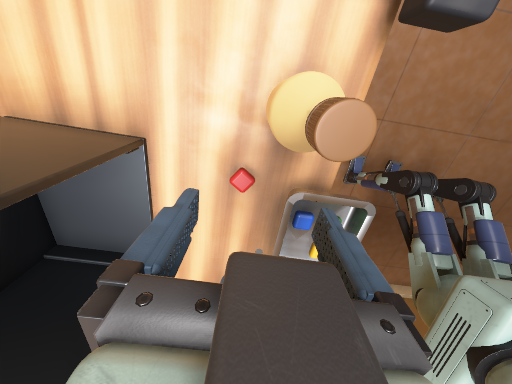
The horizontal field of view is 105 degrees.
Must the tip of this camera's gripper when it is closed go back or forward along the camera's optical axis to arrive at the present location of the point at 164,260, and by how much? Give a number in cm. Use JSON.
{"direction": "back", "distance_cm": 6.9}

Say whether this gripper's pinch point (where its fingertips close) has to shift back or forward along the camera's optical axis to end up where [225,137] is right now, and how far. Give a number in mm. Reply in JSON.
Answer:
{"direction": "forward", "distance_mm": 52}

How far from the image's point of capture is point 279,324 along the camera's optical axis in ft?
0.126

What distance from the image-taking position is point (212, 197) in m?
0.243

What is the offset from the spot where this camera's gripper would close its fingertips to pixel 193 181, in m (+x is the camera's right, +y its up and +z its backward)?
(-0.077, 0.030, -0.076)

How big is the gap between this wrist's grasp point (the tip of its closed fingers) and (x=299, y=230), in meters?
0.123

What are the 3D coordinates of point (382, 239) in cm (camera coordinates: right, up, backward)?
(81.7, -30.7, -126.1)

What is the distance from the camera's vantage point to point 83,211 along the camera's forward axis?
0.247 meters

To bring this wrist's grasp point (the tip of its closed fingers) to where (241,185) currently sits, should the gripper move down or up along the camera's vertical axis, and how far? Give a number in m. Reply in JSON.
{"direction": "up", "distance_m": 0.025}

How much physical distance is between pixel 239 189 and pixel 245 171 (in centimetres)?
2.2

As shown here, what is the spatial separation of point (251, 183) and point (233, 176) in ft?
0.071

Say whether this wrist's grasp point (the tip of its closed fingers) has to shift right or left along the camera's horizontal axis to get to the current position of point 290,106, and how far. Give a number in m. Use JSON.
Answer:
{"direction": "right", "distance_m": 0.018}

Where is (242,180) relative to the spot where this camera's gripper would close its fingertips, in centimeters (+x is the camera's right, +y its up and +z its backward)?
(-1.7, 3.0, -6.1)

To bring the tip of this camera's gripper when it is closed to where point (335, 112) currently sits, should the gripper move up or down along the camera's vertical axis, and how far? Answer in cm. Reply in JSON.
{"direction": "up", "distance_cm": 4.8}

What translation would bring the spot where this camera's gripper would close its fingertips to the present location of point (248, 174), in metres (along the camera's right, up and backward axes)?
(-0.010, 0.037, -0.060)

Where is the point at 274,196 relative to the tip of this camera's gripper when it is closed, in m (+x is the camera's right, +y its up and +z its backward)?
(0.021, 0.012, -0.084)

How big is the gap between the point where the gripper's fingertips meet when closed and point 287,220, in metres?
0.076

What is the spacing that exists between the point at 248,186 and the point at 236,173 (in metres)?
0.020

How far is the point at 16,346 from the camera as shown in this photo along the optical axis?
175 millimetres

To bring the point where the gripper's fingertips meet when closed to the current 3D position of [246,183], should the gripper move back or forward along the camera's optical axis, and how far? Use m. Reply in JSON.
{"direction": "forward", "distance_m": 0.062}
